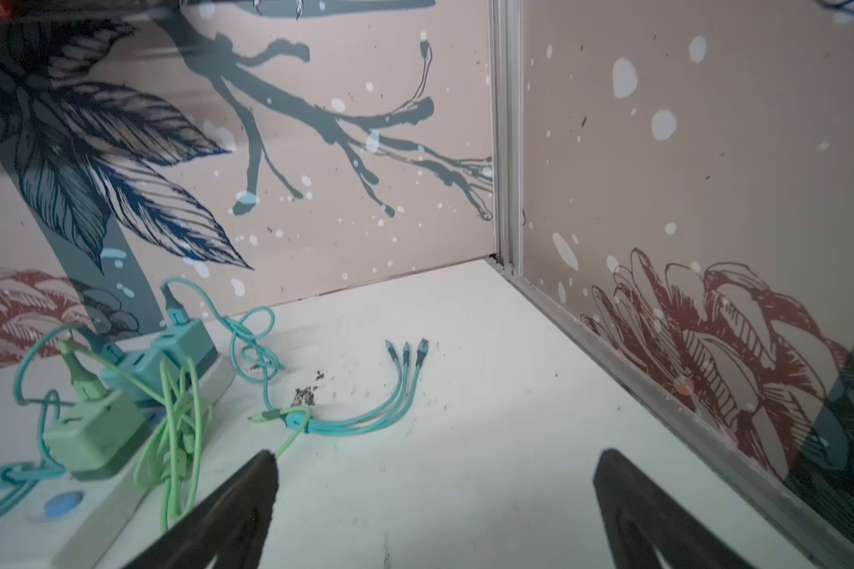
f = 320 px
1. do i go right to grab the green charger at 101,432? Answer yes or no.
no
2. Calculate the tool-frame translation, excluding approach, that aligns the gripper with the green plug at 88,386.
left 24.3 centimeters; down 7.5 centimeters
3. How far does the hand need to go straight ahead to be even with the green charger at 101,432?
9.5 centimeters
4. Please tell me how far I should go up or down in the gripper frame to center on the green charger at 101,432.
down 10.0 centimeters
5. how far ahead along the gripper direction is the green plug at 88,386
11.0 centimeters
